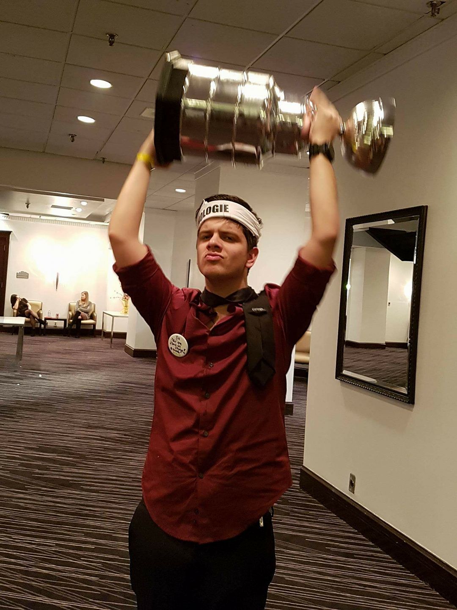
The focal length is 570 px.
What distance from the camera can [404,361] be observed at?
3.23m

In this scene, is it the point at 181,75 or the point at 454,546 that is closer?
the point at 181,75

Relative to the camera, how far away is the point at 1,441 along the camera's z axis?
511 cm

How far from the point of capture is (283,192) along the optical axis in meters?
6.66

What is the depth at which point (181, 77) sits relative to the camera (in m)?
1.23

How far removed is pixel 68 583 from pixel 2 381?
5735mm

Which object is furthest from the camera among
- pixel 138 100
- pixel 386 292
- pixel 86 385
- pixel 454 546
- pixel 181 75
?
pixel 86 385

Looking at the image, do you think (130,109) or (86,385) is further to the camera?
(86,385)

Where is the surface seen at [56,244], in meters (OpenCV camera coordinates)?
(-4.86, -1.70, 15.97)

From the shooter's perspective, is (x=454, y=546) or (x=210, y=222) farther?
(x=454, y=546)

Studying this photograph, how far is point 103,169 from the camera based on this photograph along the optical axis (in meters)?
7.66

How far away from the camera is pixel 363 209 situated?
12.3 feet

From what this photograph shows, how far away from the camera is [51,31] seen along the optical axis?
12.0 feet

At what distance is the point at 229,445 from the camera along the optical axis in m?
1.31

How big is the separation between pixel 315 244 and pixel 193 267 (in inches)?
312

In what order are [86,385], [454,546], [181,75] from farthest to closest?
[86,385], [454,546], [181,75]

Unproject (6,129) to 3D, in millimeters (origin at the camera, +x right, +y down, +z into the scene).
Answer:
(-2450, -1937, 6238)

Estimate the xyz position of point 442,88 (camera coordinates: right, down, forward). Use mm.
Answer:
(1165, -1178, 3076)

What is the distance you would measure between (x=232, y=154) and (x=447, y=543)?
2483 millimetres

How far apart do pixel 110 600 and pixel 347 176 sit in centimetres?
298

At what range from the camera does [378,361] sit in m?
3.50

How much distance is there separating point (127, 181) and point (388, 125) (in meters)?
0.61

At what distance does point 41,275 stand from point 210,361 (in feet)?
50.4
